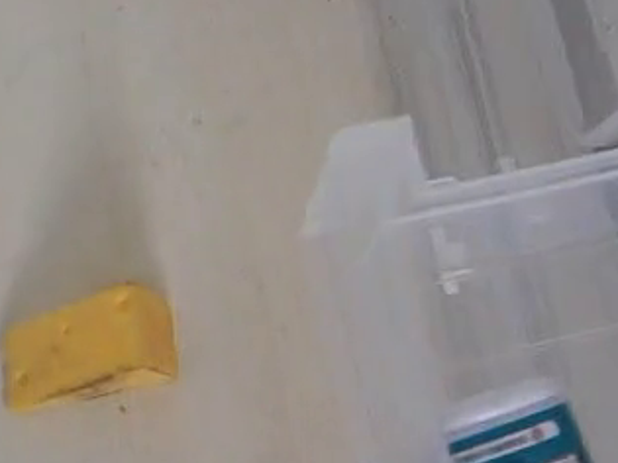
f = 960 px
- Identify whichever of the point at (x=587, y=85) and the point at (x=312, y=297) lies farther from the camera.
- The point at (x=312, y=297).
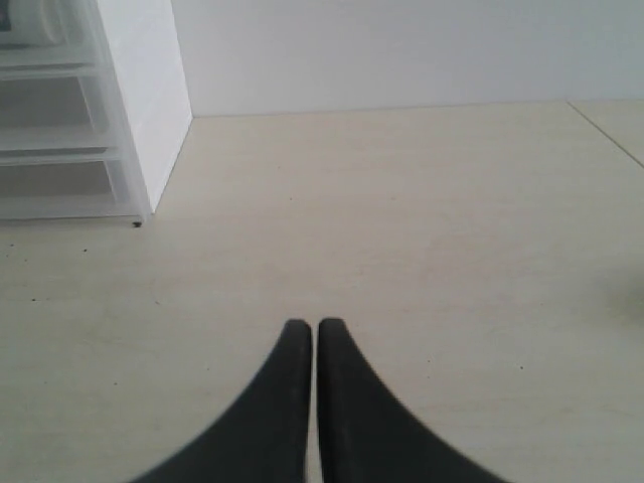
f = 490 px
- Identify whichever of the point at (x=401, y=233) and the point at (x=102, y=399) lies farther from the camera.
- The point at (x=401, y=233).
